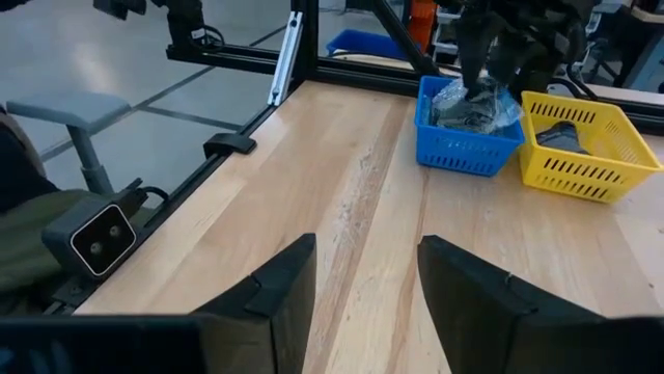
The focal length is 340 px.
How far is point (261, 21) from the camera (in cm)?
304.7
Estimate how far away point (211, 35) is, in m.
0.614
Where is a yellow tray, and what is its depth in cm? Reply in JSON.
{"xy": [596, 177], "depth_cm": 33.4}
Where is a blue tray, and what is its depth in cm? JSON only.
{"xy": [469, 152], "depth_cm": 36.3}
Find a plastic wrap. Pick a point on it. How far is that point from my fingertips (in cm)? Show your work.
Where the fingertips would meet: pixel (368, 245), depth: about 10.9 cm
Plastic wrap: pixel (482, 114), depth: about 37.0 cm
Forward = object depth - fingertip depth = 37.0 - 10.9 = 26.1 cm
Right of the fingertips: about 15.0 cm
Down from the fingertips: about -9.8 cm
Distance = sqrt(forward^2 + right^2 + down^2) = sqrt(26.1^2 + 15.0^2 + (-9.8)^2) = 31.7 cm
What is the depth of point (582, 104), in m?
0.418
